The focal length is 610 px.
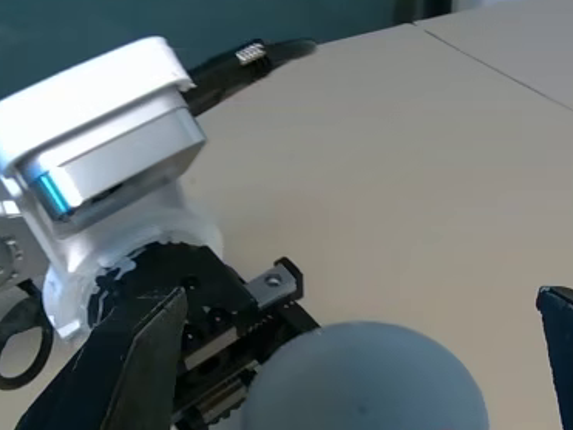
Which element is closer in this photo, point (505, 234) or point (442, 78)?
point (505, 234)

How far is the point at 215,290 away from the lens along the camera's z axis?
20.3 cm

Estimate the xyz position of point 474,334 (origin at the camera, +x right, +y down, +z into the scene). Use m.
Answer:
(0.115, 0.073, 0.362)

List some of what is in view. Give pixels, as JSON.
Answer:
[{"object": "cap", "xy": [363, 423]}]

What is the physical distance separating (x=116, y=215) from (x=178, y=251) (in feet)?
0.080

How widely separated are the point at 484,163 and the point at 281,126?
0.198m

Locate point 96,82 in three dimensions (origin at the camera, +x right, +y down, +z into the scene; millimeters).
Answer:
(-49, -34, 164)

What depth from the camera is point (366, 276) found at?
1.358 ft

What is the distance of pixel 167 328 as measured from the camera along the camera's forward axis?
4.46 inches

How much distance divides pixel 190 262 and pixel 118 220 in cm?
3.0

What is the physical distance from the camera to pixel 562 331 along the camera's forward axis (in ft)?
0.363

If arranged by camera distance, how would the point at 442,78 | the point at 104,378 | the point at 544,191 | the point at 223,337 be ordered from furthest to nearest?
the point at 442,78 → the point at 544,191 → the point at 223,337 → the point at 104,378

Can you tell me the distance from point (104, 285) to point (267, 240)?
0.820 feet

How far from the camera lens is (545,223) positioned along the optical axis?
1.456 ft

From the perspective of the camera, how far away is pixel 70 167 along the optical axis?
16.3 cm

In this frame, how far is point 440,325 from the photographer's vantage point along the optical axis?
1.216ft

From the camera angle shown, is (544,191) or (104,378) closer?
(104,378)

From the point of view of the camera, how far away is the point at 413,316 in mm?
379
